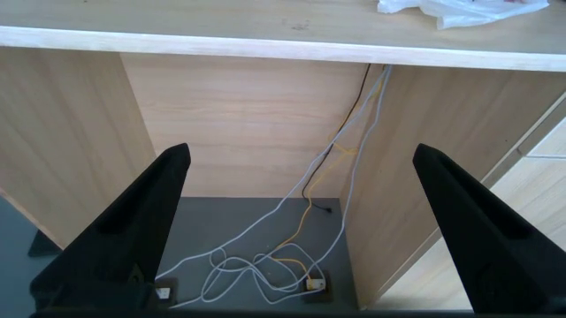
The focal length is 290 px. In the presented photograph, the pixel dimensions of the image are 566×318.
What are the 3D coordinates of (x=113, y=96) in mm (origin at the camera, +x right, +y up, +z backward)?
(-437, 179, -748)

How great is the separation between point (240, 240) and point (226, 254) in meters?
0.072

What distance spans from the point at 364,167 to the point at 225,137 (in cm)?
47.6

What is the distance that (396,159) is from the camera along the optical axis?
0.766 meters

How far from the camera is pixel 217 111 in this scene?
92.2cm

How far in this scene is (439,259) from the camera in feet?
2.141

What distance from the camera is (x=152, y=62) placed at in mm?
791

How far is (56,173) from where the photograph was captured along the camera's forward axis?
543 millimetres

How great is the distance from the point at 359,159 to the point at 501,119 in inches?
23.03

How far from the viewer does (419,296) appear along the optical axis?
2.786 feet

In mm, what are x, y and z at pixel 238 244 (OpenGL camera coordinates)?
(-177, -296, -1128)

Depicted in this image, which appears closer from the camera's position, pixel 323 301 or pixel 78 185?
pixel 78 185

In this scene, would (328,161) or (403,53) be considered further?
(328,161)

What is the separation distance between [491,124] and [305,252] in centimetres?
80.4

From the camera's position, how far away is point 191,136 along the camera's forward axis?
0.991 meters

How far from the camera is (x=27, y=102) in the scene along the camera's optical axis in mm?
484

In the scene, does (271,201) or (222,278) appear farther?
(271,201)

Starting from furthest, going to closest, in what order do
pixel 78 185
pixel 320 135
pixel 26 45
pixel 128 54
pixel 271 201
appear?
pixel 271 201 > pixel 320 135 > pixel 128 54 > pixel 78 185 > pixel 26 45

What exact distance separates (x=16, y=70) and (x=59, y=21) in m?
0.311

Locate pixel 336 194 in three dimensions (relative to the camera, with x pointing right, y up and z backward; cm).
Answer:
(22.1, -12.0, -126.3)

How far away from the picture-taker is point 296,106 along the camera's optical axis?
0.917 metres

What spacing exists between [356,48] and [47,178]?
0.565 m

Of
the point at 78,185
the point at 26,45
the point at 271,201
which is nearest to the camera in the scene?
the point at 26,45
